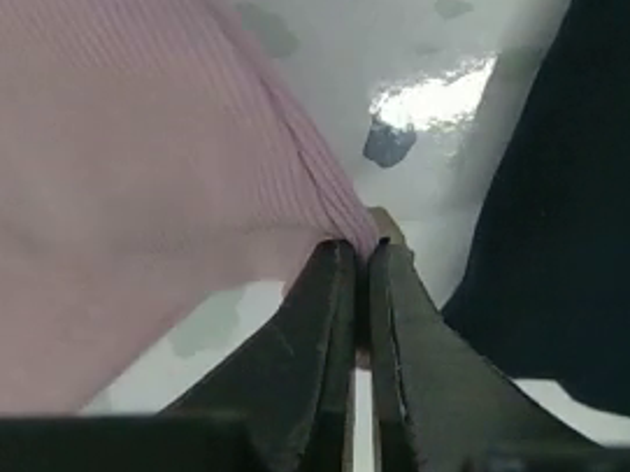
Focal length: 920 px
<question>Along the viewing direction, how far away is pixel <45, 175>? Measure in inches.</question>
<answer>Around 8.0 in.</answer>
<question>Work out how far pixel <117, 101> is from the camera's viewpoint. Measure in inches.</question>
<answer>Around 7.5 in.</answer>
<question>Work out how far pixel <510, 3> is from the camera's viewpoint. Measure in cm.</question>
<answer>Around 20.6 cm.</answer>
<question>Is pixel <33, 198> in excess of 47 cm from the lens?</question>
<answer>Nope.</answer>
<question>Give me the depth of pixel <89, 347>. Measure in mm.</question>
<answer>Around 226 mm.</answer>
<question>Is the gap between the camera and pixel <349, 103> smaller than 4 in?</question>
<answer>Nope.</answer>
